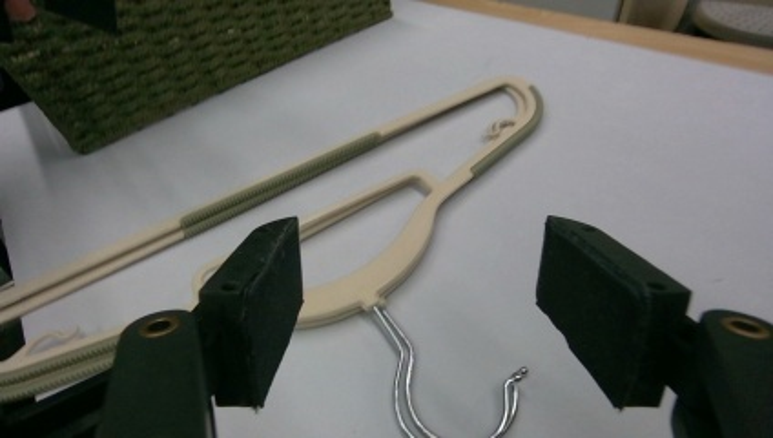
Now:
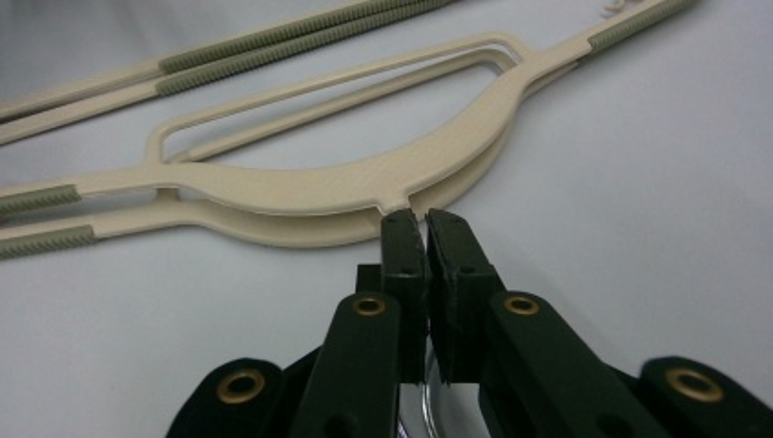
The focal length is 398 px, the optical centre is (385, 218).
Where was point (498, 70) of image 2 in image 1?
[420, 191]
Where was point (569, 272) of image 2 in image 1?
[478, 311]
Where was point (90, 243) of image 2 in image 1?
hidden
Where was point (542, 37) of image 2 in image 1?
[445, 161]
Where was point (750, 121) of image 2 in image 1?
[571, 201]
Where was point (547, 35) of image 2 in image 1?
[448, 160]
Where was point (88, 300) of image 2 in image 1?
hidden
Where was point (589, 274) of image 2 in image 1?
[490, 310]
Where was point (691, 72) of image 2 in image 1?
[537, 173]
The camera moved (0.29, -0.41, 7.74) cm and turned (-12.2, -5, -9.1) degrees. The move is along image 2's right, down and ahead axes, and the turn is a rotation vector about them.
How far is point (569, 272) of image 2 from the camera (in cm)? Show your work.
Match in image 1: (478, 311)
Lens distortion: small
With the camera's turn undone = (478, 311) rotated by (12.2, 5, 9.1) degrees = (503, 242)
Parallax in x = 503 - 569 = -66 px
Pixels from centre = 503 - 385 = 118 px
Depth = (focal length * move right - pixels from centre * move ahead) / parallax = (398 * 0.29 - 118 * 7.74) / (-66) = (115.42 - 913.32) / (-66) = -797.9 / (-66) = 12.1 cm
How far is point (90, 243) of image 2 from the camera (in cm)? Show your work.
Match in image 1: hidden, so can't triangulate
Depth by eye ~ 14.1 cm
